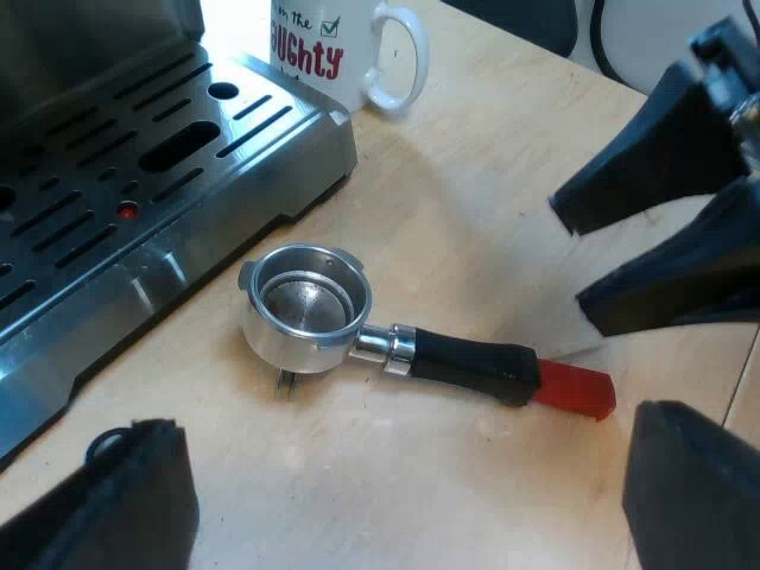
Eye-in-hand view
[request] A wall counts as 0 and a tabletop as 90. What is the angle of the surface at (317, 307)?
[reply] 83°
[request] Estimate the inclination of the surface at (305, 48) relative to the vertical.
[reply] 3°
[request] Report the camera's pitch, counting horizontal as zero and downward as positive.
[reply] 48°
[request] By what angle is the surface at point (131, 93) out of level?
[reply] 1°
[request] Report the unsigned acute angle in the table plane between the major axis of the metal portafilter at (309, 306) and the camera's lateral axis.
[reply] 0°
